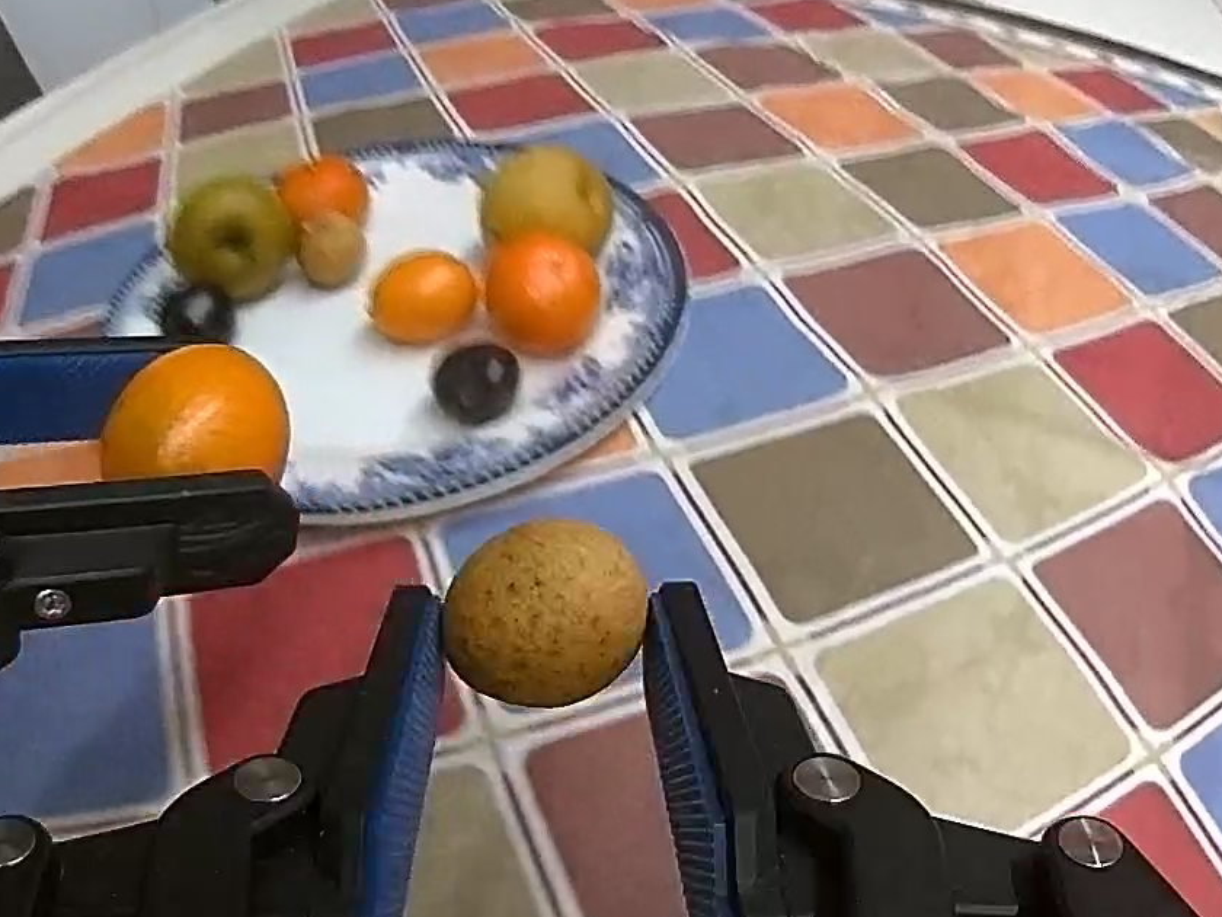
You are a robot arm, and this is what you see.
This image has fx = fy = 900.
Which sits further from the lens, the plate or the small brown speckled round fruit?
the plate
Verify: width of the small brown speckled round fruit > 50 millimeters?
no
